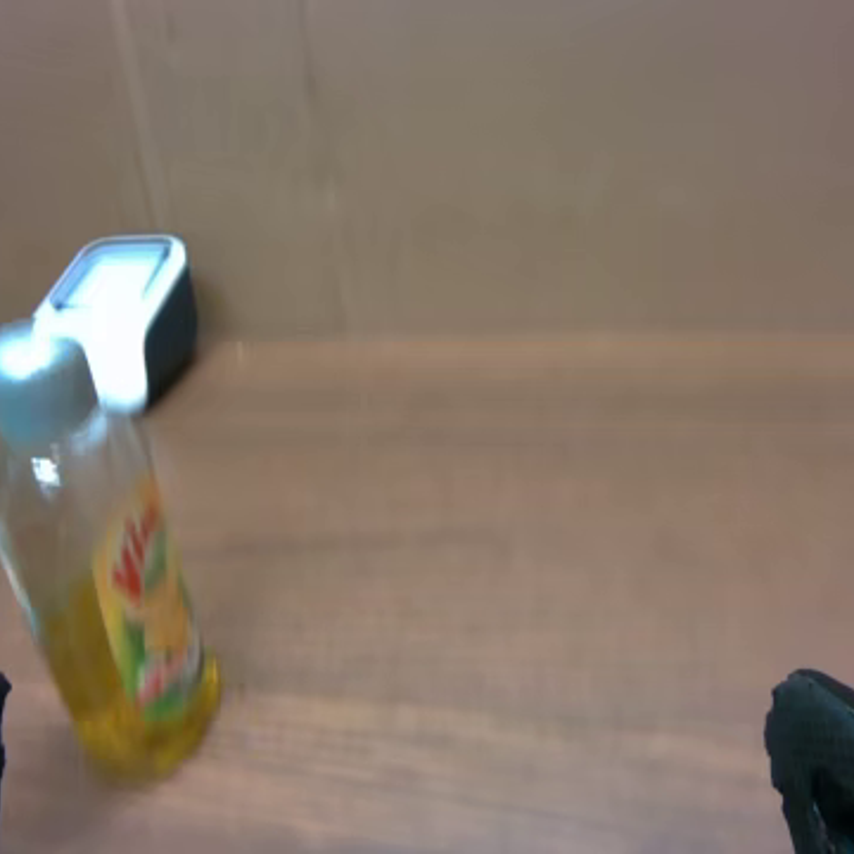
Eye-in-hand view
Question: what's the side-to-side gap from the fingers to the yellow dish-soap bottle located at (x=74, y=506)
Use centimetres. Roughly is fine. Spell it out.
Answer: Left: ten centimetres

Question: how far ahead along the gripper direction is the yellow dish-soap bottle located at (x=74, y=506)
Use centimetres. Roughly is fine. Spell it out.
Answer: Thirteen centimetres

